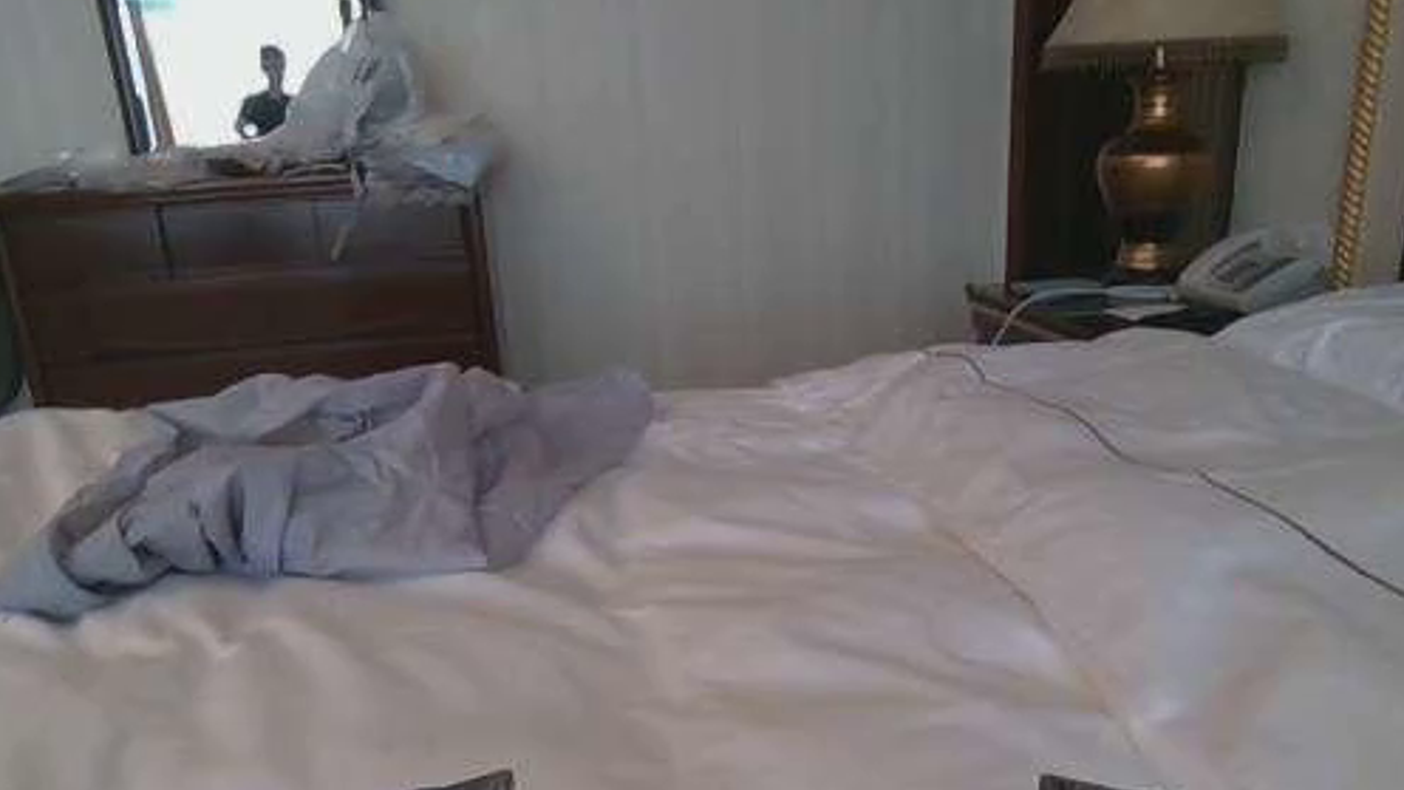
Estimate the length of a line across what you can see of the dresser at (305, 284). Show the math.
Actual span: about 112.8 cm
Edge pixels: (12, 302), (490, 274)
Span in pixels = sqrt((490 - 12)^2 + (302 - 274)^2) = 479 px
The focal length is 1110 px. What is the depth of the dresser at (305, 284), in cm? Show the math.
Distance from the camera = focal length * actual span / span in pixels = 1110 * 112.8 / 479 = 261.4 cm
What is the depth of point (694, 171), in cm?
322.6
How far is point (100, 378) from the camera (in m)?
2.713
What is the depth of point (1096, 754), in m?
0.576
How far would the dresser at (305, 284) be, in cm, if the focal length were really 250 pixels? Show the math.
Distance from the camera = focal length * actual span / span in pixels = 250 * 112.8 / 479 = 58.9 cm
